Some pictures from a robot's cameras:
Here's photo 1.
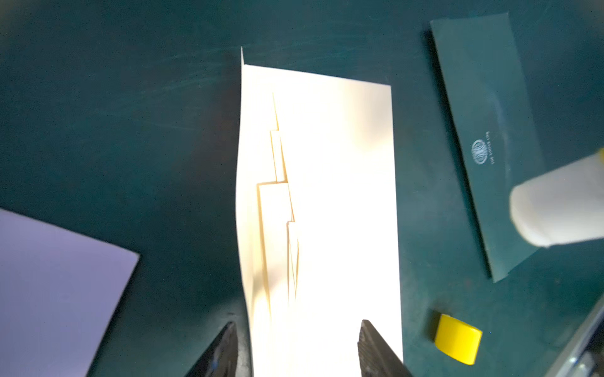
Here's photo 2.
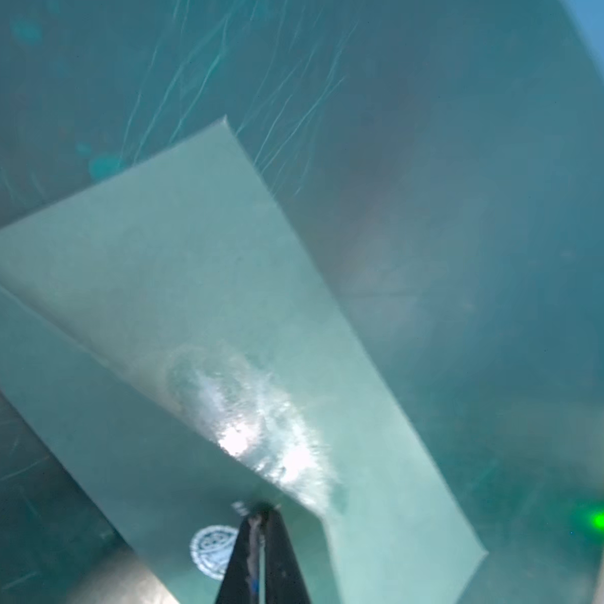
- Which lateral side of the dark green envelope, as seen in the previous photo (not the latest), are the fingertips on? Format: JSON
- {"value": "left"}
